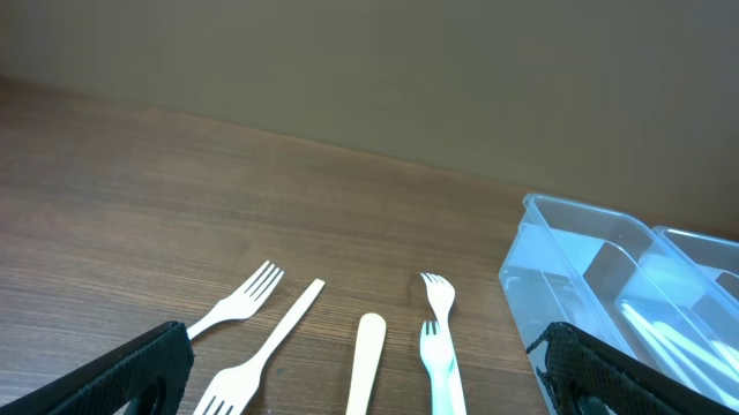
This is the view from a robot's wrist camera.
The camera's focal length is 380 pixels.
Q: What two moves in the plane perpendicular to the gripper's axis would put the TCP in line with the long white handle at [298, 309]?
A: The in-plane displacement from the gripper axis to the long white handle at [298, 309] amounts to 5.9 centimetres to the left and 14.1 centimetres down.
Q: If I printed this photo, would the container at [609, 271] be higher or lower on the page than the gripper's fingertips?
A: The container at [609, 271] is higher in the photo.
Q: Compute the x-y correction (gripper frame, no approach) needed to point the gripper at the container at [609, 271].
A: Aligning the claw with the container at [609, 271] in the end effector's frame takes 26.1 centimetres to the right and 16.9 centimetres down.
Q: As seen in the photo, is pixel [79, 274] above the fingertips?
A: Yep.
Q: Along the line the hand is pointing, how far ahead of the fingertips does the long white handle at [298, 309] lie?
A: About 17.3 centimetres.
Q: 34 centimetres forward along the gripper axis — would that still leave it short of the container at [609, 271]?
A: nope
